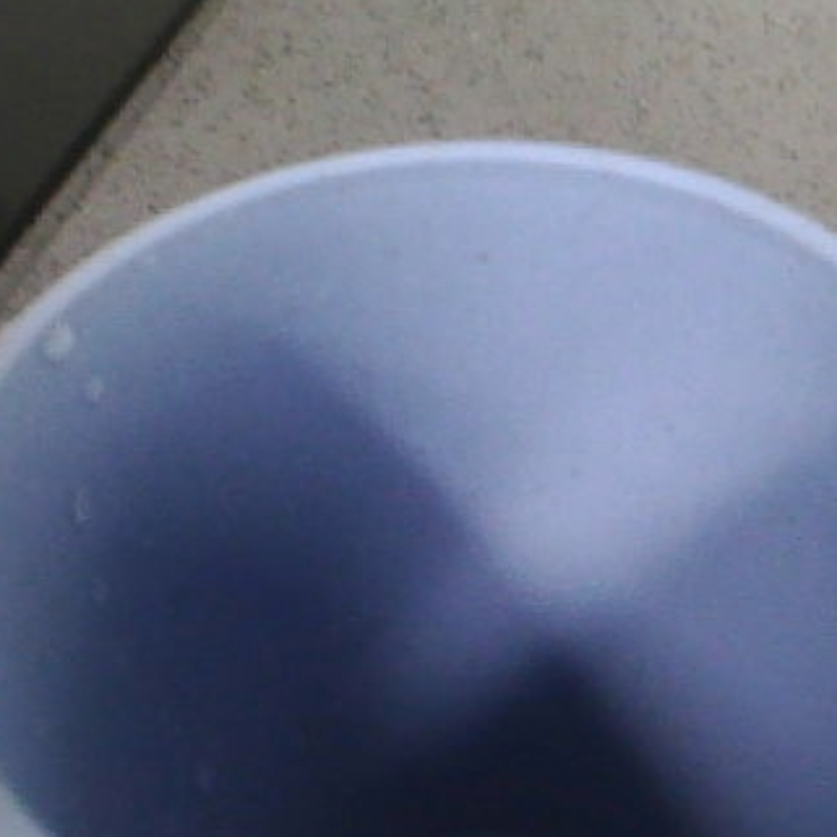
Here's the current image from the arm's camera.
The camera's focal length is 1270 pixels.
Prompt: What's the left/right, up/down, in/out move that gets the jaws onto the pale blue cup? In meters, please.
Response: 0.001 m left; 0.001 m up; 0.012 m forward

